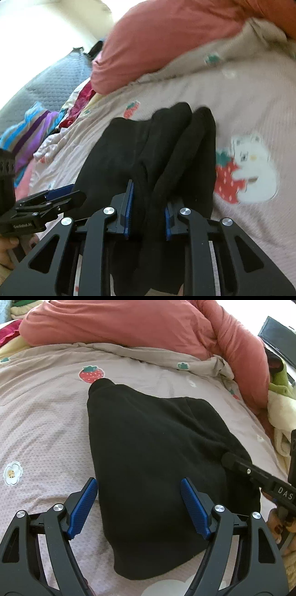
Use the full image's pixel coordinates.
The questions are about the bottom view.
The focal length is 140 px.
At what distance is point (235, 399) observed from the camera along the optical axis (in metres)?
0.422

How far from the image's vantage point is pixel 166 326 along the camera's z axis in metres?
0.287

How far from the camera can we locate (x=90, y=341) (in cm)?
30.0

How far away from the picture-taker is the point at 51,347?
26.6cm

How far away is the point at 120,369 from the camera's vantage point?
29.9 cm

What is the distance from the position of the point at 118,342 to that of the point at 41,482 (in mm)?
397

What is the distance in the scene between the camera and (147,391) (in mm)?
283

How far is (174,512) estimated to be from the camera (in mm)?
109

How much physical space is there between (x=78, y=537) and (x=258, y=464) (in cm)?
40.7

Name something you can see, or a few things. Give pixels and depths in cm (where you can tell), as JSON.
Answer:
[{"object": "large salmon-pink duvet", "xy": [138, 325], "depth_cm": 27.3}, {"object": "pink printed bedspread", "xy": [24, 427], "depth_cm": 15.7}, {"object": "black garment", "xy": [152, 454], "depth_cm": 13.6}, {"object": "dark box", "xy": [284, 343]}]

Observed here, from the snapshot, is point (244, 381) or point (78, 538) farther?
point (244, 381)

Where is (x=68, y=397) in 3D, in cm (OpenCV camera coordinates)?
(-14.4, -9.3, 21.4)

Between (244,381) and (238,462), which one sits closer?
(238,462)

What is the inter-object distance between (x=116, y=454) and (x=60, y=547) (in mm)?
99

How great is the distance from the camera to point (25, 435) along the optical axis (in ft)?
0.503

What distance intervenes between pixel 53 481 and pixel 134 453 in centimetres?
11.1

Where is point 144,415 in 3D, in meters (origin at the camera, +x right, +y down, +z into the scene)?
(-0.004, -0.038, 0.161)

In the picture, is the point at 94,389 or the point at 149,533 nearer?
the point at 149,533
